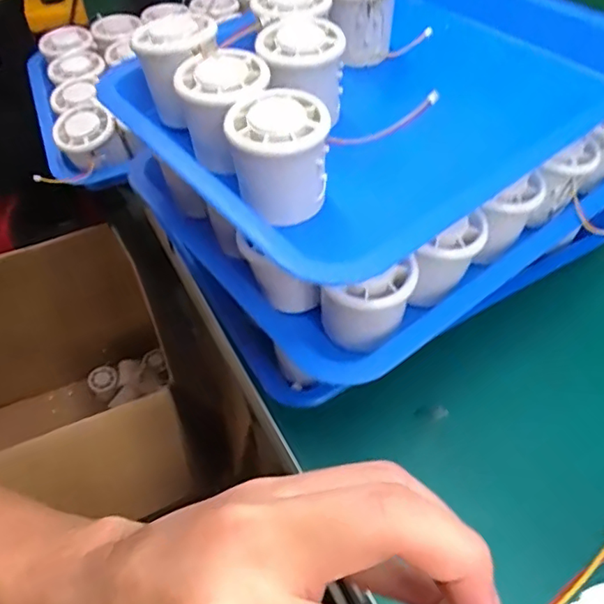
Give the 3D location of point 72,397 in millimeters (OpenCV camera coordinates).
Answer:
(-495, 205, 1194)

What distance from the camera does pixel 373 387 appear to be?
37.2 centimetres

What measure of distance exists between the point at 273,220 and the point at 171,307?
110.0 centimetres

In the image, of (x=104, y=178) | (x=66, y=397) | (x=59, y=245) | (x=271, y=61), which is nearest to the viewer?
(x=271, y=61)

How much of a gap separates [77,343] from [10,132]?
420mm

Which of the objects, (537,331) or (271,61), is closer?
(271,61)

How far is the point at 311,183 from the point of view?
31.7cm

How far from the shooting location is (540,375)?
40.6 cm

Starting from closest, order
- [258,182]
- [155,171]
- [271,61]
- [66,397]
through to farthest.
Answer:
1. [258,182]
2. [271,61]
3. [155,171]
4. [66,397]

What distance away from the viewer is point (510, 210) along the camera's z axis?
1.142ft

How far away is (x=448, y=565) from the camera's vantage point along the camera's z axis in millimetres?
152

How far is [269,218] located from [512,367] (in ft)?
0.697

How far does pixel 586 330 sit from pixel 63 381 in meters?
1.071

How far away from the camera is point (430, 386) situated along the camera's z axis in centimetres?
39.3

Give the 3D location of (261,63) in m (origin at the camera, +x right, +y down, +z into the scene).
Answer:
(-0.025, -0.148, 0.343)

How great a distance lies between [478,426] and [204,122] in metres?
0.273

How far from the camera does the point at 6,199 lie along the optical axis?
1.085m

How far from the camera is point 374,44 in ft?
1.419

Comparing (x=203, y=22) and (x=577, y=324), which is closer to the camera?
(x=203, y=22)

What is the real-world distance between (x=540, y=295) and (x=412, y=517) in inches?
13.12

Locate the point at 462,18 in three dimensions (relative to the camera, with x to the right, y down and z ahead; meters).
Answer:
(0.140, -0.247, 0.482)

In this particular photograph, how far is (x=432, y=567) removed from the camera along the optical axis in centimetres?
15.3

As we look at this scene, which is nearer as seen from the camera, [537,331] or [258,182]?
[258,182]
